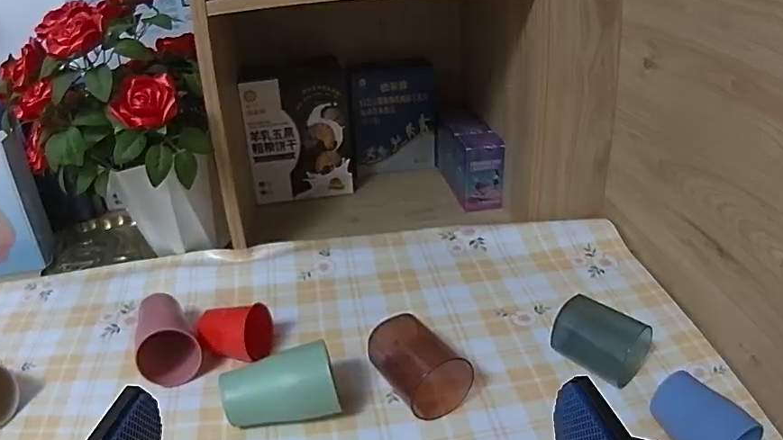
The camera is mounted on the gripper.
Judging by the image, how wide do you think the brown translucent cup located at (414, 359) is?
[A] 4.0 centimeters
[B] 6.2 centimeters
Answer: [B] 6.2 centimeters
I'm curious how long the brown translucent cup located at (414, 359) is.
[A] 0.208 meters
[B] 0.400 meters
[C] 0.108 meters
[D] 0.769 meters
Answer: [C] 0.108 meters
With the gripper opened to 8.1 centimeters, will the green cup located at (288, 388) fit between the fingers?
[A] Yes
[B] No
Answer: [A] Yes
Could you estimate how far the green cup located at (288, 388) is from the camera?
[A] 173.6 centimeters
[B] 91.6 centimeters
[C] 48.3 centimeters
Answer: [C] 48.3 centimeters
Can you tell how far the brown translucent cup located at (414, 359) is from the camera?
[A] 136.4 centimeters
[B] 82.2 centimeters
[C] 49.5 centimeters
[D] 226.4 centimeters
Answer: [C] 49.5 centimeters
